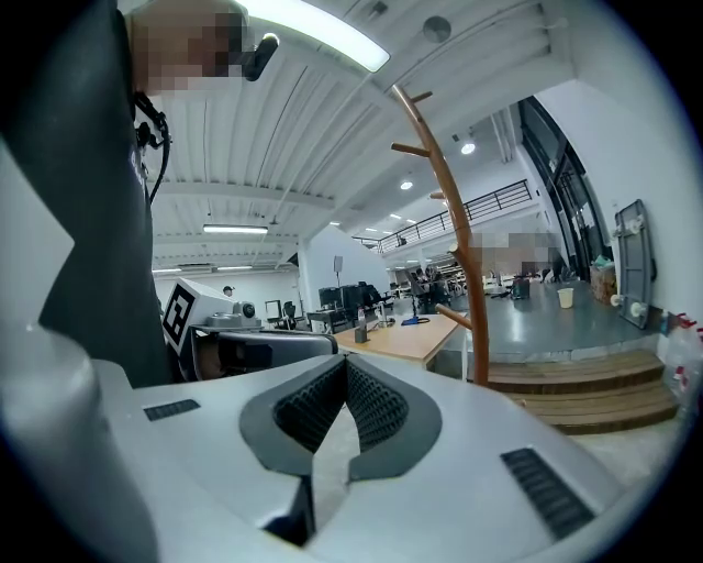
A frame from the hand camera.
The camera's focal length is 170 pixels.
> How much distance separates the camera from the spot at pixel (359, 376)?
0.09 meters
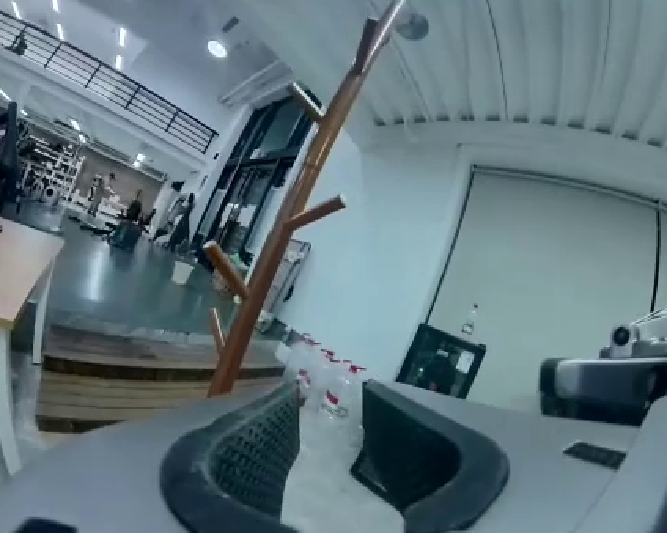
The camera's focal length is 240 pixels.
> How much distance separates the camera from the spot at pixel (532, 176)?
1.75 meters
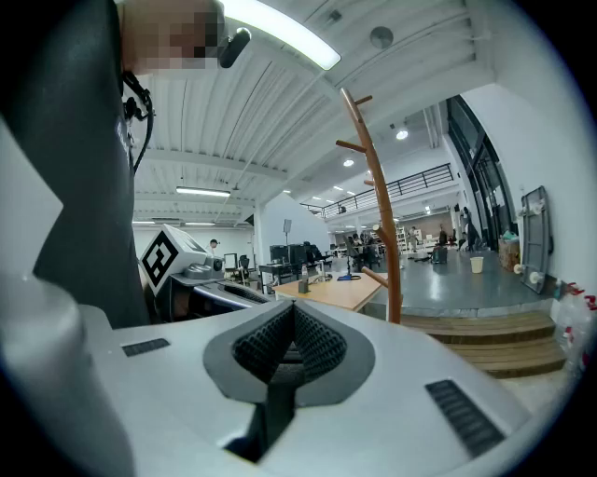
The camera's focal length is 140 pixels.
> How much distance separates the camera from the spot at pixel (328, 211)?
5.75 meters
